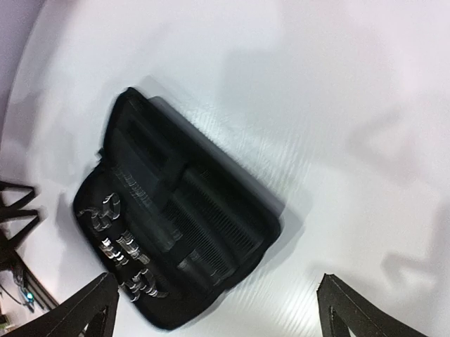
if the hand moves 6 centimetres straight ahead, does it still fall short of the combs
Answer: yes
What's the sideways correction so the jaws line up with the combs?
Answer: The left-right offset of the combs with respect to the end effector is 0.7 centimetres to the left.
